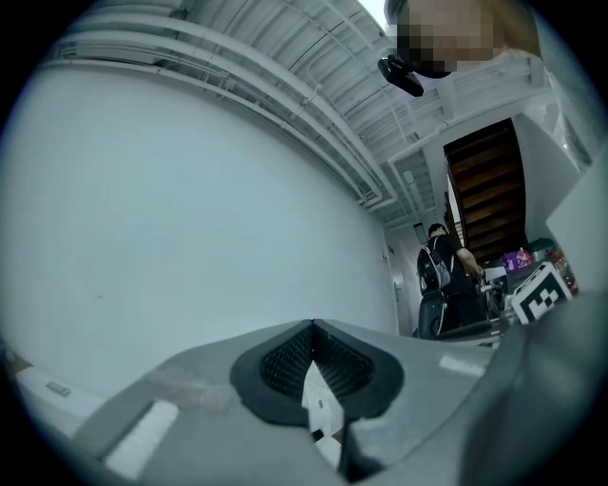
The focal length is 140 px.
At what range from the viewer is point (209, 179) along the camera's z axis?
625mm

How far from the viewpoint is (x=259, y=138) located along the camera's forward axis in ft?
3.24

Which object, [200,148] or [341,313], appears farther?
[341,313]

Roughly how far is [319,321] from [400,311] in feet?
8.76

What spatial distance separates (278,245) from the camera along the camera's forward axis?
818 millimetres

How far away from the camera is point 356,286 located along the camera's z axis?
1274 mm

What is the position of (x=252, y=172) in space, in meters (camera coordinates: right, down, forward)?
(-0.365, -0.485, 0.839)

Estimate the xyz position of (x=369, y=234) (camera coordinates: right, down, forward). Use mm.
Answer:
(850, -158, 1902)

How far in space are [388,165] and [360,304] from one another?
1.77 m

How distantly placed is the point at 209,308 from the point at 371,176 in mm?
2001

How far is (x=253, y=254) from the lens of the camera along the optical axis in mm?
689

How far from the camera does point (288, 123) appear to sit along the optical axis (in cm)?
104.3

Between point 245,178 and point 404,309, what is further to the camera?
point 404,309

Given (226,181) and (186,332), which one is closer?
(186,332)

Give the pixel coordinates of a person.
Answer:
[441,275]

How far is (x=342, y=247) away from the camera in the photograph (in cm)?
131.0

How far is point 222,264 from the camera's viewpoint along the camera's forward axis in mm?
570

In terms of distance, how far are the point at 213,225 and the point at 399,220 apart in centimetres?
311.0
